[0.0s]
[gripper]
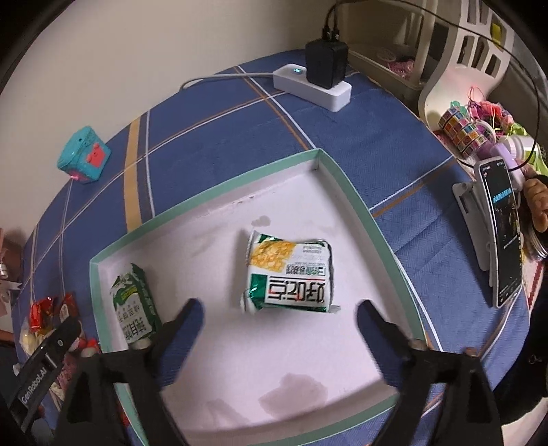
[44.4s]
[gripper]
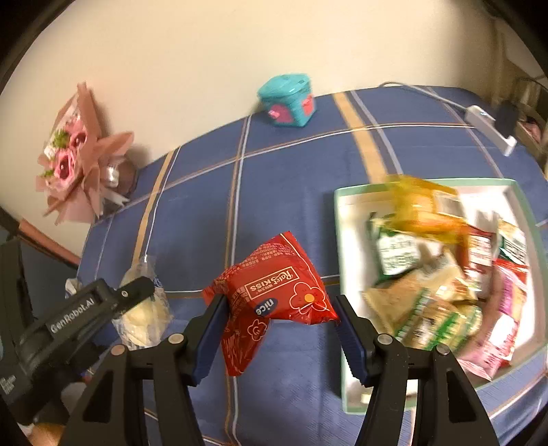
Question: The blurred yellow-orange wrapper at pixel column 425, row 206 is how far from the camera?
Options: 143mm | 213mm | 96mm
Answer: 143mm

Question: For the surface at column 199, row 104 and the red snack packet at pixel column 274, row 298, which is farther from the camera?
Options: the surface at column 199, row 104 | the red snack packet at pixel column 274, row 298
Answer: the surface at column 199, row 104

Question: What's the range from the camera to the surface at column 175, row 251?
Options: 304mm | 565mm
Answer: 304mm

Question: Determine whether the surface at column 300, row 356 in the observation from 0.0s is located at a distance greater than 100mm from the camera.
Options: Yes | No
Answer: Yes

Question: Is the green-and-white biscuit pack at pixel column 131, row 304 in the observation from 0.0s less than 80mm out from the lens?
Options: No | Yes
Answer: No

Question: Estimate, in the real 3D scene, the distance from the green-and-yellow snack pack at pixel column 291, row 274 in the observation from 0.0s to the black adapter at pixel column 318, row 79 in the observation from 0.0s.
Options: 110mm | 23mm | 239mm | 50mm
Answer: 239mm

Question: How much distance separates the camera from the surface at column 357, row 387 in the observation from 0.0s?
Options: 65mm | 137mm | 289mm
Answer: 137mm

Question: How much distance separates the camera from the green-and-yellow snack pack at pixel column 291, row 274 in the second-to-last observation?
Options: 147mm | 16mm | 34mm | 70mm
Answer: 147mm

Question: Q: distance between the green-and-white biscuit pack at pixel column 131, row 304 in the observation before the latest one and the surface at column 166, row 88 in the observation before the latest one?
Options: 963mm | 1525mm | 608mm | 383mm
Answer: 383mm

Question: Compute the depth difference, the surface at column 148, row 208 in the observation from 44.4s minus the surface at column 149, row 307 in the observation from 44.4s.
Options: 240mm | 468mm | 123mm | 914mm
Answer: 240mm

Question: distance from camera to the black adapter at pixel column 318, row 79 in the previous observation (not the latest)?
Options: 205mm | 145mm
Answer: 205mm

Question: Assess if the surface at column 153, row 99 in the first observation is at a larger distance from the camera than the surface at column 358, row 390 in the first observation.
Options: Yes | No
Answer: Yes

